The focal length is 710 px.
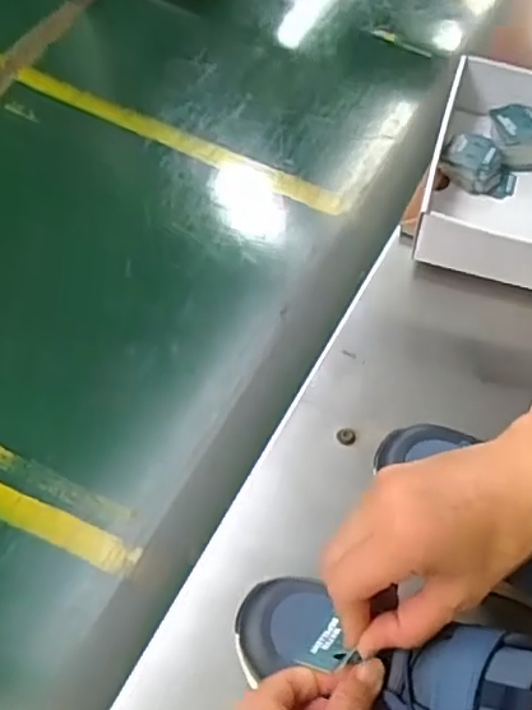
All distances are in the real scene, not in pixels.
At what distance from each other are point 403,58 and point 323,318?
0.34m

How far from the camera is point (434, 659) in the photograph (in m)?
0.32

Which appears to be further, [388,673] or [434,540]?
[388,673]

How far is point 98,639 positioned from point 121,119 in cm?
45.8

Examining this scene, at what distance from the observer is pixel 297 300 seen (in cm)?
58.4

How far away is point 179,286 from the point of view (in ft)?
1.96

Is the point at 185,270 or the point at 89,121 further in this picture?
the point at 89,121

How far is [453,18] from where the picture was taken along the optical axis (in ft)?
2.80

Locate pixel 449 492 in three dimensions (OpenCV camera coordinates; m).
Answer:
(0.081, 0.061, 0.301)

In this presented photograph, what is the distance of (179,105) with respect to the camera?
70.8cm

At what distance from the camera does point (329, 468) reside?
471 millimetres

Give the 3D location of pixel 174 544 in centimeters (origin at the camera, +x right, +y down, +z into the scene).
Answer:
(-5.8, 12.4, 45.9)

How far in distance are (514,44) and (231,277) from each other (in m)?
0.54

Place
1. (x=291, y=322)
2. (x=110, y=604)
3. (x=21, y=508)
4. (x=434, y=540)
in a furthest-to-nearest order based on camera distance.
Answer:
1. (x=291, y=322)
2. (x=21, y=508)
3. (x=110, y=604)
4. (x=434, y=540)

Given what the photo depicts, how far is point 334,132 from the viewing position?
0.69 m

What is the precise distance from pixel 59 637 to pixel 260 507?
143mm

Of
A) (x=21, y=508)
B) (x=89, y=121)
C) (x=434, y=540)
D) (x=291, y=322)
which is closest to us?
(x=434, y=540)

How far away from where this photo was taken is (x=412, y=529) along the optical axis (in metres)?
0.29

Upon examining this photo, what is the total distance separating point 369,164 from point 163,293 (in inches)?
8.58

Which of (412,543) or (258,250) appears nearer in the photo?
(412,543)

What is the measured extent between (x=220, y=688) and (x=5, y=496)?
0.652 feet

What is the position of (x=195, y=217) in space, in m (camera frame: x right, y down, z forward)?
(-0.055, -0.110, 0.632)

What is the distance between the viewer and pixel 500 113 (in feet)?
2.00
